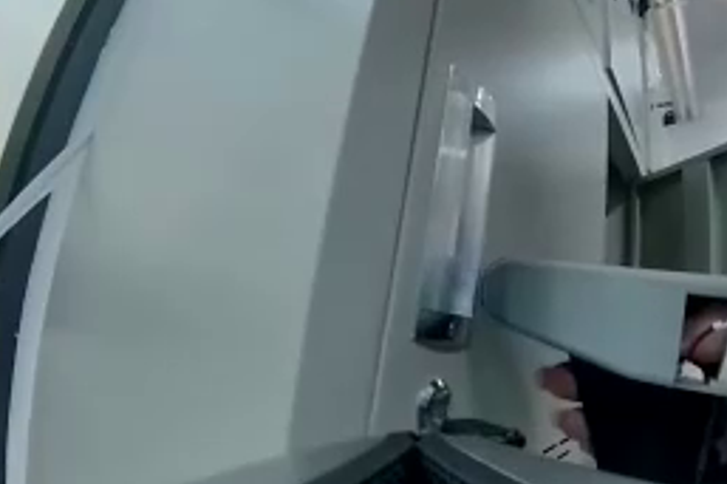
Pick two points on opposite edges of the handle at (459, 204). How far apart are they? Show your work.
Real size ≈ 10.6 cm
Edges: (443, 349), (472, 93)
Size in pixels = √((472 - 443)² + (349 - 93)²) = 258 px
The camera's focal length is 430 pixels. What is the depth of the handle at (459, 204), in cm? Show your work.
Distance = focal length · real size / size in pixels = 430 · 10.6 / 258 = 17.7 cm
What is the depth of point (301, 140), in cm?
13.2
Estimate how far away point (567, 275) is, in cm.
13.3
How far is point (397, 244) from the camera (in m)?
0.139
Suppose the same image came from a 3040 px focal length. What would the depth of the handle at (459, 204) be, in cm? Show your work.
Distance = focal length · real size / size in pixels = 3040 · 10.6 / 258 = 124.9 cm
